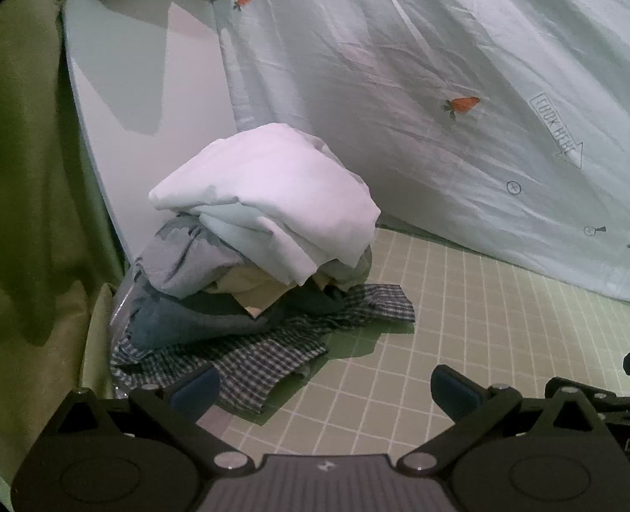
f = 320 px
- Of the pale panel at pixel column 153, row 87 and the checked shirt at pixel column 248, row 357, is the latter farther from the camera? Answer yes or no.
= no
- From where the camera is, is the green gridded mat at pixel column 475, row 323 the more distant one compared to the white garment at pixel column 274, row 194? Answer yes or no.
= yes
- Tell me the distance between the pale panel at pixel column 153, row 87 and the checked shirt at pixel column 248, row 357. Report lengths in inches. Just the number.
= 20.2
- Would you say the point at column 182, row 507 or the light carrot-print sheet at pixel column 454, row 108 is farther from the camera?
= light carrot-print sheet at pixel column 454, row 108
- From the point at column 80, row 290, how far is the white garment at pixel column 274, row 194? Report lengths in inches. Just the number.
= 14.1
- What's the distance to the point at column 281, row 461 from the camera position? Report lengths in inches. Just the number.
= 2.2
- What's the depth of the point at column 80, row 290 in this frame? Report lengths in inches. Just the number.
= 16.3
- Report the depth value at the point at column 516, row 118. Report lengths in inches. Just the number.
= 17.1
